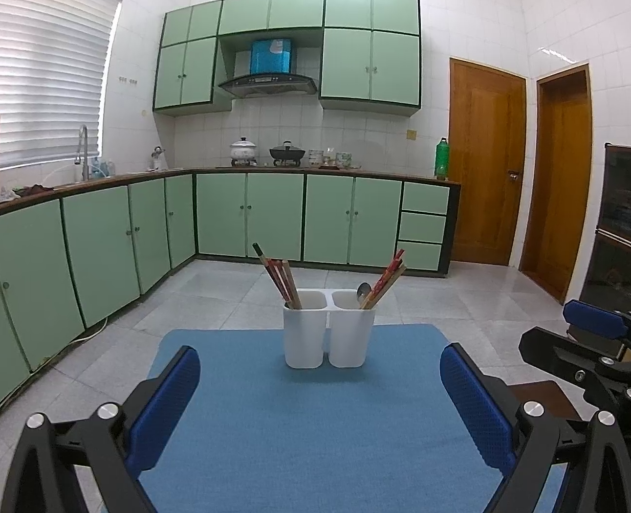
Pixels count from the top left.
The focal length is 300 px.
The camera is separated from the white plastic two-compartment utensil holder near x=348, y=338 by 47.2 cm.
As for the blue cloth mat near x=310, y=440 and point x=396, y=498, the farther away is the blue cloth mat near x=310, y=440.
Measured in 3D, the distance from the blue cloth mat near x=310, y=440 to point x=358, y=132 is 256.8 cm.
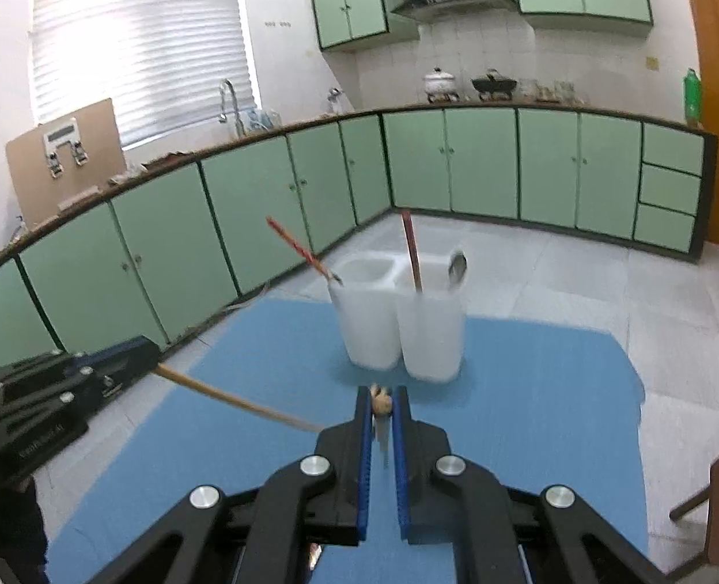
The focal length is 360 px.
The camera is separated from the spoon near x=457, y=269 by 36.1 cm.
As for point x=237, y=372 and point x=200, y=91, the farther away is point x=200, y=91.
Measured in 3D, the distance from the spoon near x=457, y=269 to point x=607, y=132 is 175.5 cm.
